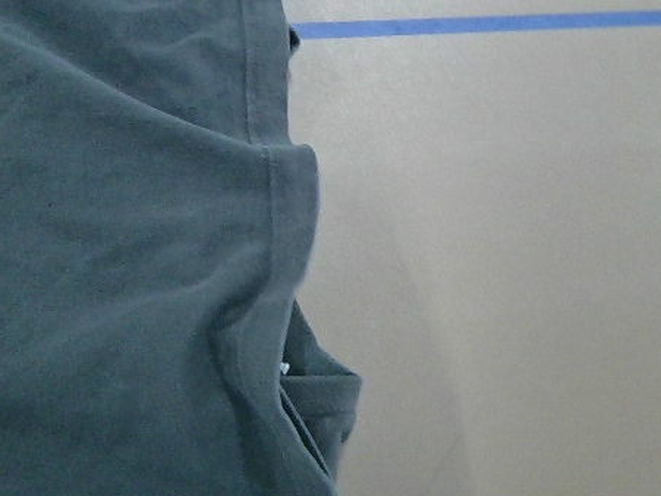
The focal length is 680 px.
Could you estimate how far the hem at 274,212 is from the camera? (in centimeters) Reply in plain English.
The hem at 274,212 is at a depth of 29.0 centimeters.
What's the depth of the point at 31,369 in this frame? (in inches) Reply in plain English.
The depth of the point at 31,369 is 10.1 inches.
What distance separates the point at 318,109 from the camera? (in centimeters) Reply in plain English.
In camera coordinates, the point at 318,109 has a depth of 34.0 centimeters.
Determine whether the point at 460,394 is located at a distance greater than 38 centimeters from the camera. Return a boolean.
False
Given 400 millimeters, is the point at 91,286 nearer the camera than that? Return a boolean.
True
